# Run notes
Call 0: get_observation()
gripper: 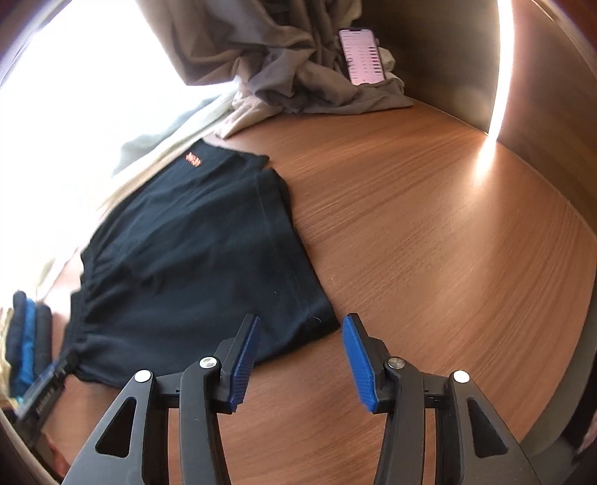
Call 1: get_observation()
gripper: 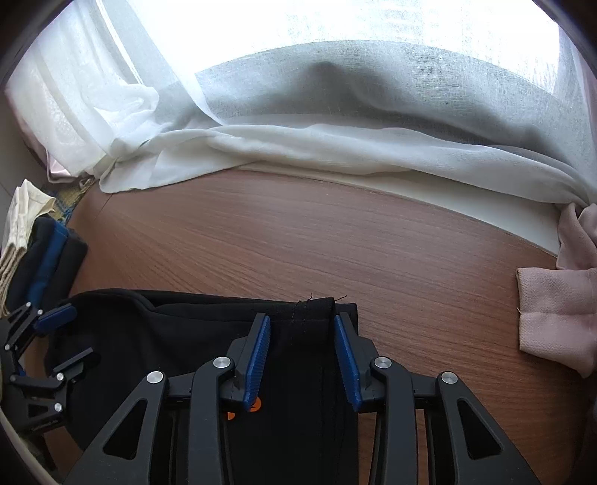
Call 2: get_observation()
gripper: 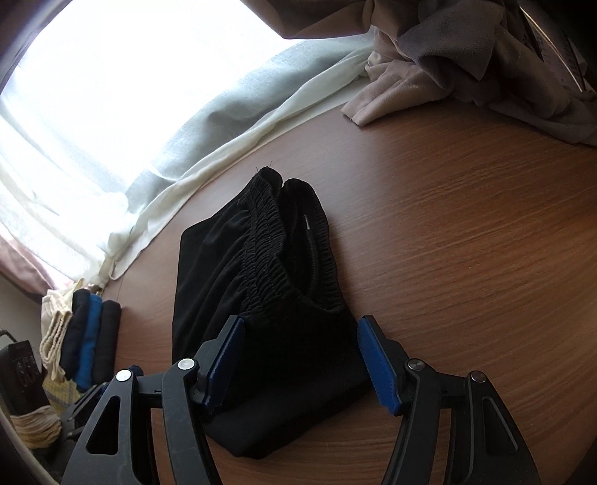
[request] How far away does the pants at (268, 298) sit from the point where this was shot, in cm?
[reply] About 11 cm.
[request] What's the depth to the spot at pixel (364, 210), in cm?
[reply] About 16 cm.
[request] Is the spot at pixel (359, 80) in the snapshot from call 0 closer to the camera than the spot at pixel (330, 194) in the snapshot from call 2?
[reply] No.
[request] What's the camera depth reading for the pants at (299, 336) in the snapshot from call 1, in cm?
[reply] About 12 cm.
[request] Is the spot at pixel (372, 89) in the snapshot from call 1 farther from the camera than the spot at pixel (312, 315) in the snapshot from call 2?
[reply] Yes.
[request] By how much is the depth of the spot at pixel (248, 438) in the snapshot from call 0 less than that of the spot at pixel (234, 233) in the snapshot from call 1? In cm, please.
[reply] 6 cm.
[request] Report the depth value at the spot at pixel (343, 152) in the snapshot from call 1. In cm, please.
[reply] About 18 cm.
